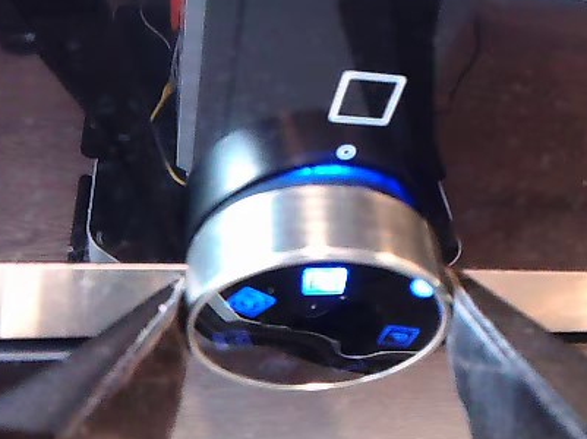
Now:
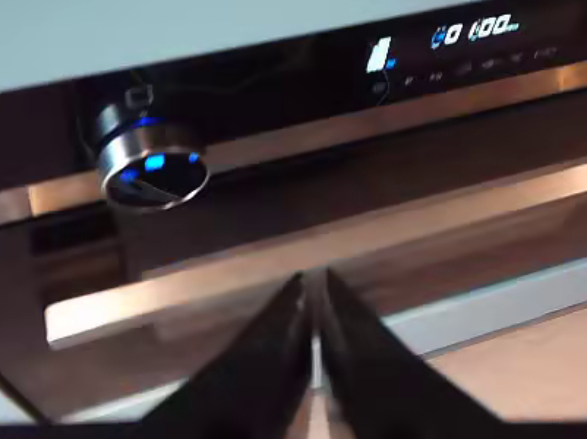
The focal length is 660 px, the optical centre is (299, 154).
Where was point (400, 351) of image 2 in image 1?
on the gripper
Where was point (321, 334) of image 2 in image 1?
on the gripper
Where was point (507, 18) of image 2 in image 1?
out of view
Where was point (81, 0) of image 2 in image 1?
out of view
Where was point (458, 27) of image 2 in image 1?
out of view
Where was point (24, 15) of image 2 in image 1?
out of view
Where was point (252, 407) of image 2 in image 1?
on the gripper
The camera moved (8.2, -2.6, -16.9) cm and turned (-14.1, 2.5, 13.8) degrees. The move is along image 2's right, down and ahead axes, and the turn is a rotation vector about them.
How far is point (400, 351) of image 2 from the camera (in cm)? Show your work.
Match in image 1: it moves with the camera, so can't triangulate
Depth by eye ≈ 9.6 cm
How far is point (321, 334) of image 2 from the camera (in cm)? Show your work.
Match in image 1: it moves with the camera, so can't triangulate
Depth by eye ≈ 11.5 cm
